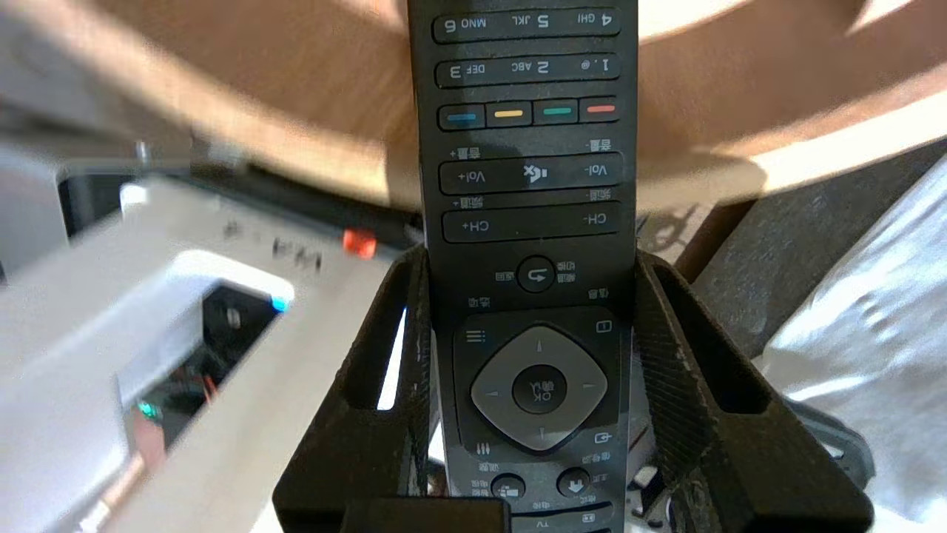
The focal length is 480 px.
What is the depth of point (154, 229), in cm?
26.4
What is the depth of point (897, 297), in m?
0.381
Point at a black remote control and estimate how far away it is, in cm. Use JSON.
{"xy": [524, 64], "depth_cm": 9.5}
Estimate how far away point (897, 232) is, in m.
0.394
